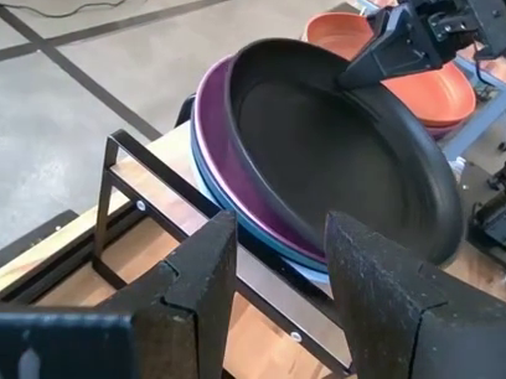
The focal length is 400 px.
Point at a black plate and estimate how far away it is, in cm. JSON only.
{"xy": [340, 154], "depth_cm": 32.3}
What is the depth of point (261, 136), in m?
0.295
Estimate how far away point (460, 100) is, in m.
0.419
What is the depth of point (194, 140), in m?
0.252
